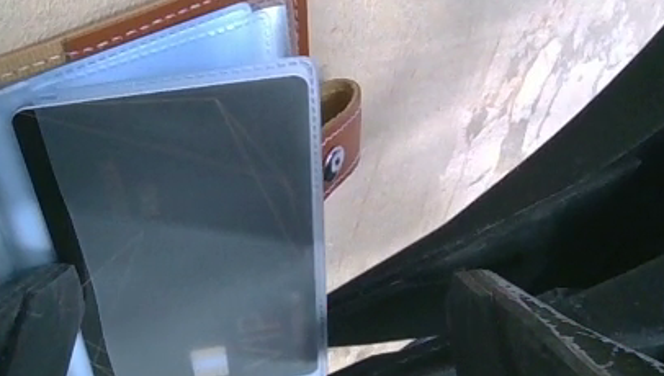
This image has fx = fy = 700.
How far do you reckon the surface at column 506, row 237 is from the surface at column 133, row 103?
(A) 8.9 cm (B) 5.3 cm
Answer:
A
What distance separates the surface at column 275, row 4 from the surface at column 108, row 324?
(A) 8.2 cm (B) 11.8 cm (C) 16.9 cm
Answer:
A
What is the distance between the camera and the surface at column 650, row 290?
(A) 2.9 cm (B) 4.9 cm (C) 14.1 cm (D) 8.3 cm
Answer:
C
Of the two, the surface at column 133, row 103 and the surface at column 275, row 4, which is closest to the camera?
(A) the surface at column 133, row 103 (B) the surface at column 275, row 4
Answer:
A
Which sits closer to the camera, the surface at column 185, row 322 or the surface at column 533, row 138, in this frame?
(A) the surface at column 533, row 138 (B) the surface at column 185, row 322
Answer:
B
What's the depth of the surface at column 108, row 324 in this frame?
(A) 7.1 cm (B) 33.7 cm (C) 15.5 cm (D) 3.3 cm
Answer:
C
